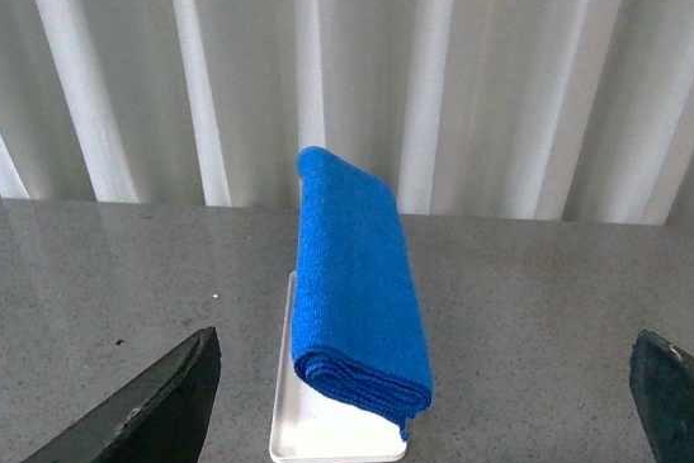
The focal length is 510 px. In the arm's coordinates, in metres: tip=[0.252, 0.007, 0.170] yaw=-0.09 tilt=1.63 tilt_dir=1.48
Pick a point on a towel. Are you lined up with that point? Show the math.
Towel: pixel (355, 287)
Going straight down, the gripper lands: below the image
Gap right in the image ~ -0.017 m
Gap up in the image ~ 0.223 m
Image right, in the arm's axes = (cos(yaw), sin(yaw)) = (cos(-0.09), sin(-0.09)) = (0.996, -0.090)
Image up, in the arm's axes = (-sin(yaw), cos(yaw)) = (0.090, 0.996)
Move = gap right * image right + gap up * image up = -0.017 * (0.996, -0.090) + 0.223 * (0.090, 0.996) = (0.003, 0.224) m
Target = tip + move = (0.252, 0.007) + (0.003, 0.224) = (0.255, 0.231) m
Distance to move = sqrt(0.003**2 + 0.224**2) = 0.224 m
Lined up (within 0.02 m)? 0.224 >= 0.02, so no
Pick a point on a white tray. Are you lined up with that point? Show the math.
White tray: pixel (335, 420)
Going straight down, the gripper lands: below the image
Gap right in the image ~ -0.033 m
Gap up in the image ~ 0.234 m
Image right, in the arm's axes = (cos(yaw), sin(yaw)) = (cos(-0.09), sin(-0.09)) = (0.996, -0.090)
Image up, in the arm's axes = (-sin(yaw), cos(yaw)) = (0.090, 0.996)
Move = gap right * image right + gap up * image up = -0.033 * (0.996, -0.090) + 0.234 * (0.090, 0.996) = (-0.012, 0.236) m
Target = tip + move = (0.252, 0.007) + (-0.012, 0.236) = (0.240, 0.243) m
Distance to move = sqrt((-0.012)**2 + 0.236**2) = 0.236 m
Lined up (within 0.02 m)? 0.236 >= 0.02, so no
